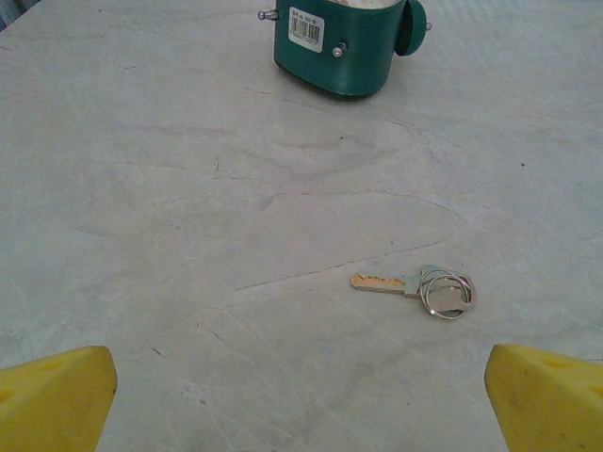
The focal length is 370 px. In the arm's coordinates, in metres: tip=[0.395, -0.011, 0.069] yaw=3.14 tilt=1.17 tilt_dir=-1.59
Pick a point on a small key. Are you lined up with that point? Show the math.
Small key: at (445, 291)
Going straight down, the gripper lands at: (295, 419)
Gap right in the picture ≈ 0.066 m
Gap up in the picture ≈ 0.050 m
Picture right, in the arm's axes = (cos(yaw), sin(yaw)) = (cos(3.14), sin(3.14)) = (-1.000, 0.002)
Picture up, in the arm's axes = (-sin(yaw), cos(yaw)) = (-0.002, -1.000)
Move = gap right × picture right + gap up × picture up = 0.066 × (-1.000, 0.002) + 0.050 × (-0.002, -1.000) = (-0.066, -0.050) m
Goal = tip + move = (0.395, -0.011) + (-0.066, -0.050) = (0.329, -0.061) m
Distance to move = √((-0.066)² + (-0.050)²) = 0.083 m
Lined up (within 0.02 m)? 0.083 ≥ 0.02, so no
